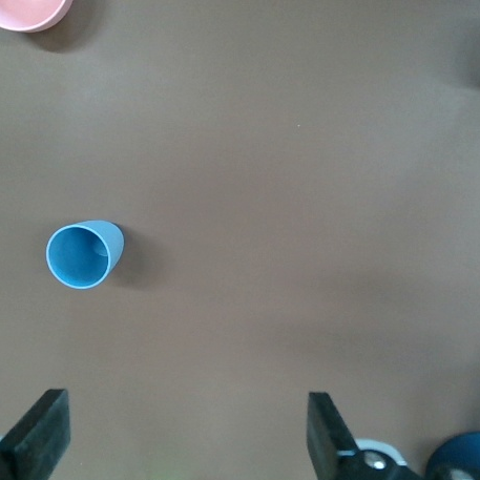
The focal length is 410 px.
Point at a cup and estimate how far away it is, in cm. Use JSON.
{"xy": [84, 249], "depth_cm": 56.3}
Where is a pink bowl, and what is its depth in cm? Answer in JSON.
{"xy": [35, 18], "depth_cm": 49.8}
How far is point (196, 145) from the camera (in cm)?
55.0
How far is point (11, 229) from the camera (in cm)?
59.0
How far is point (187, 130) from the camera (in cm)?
54.5
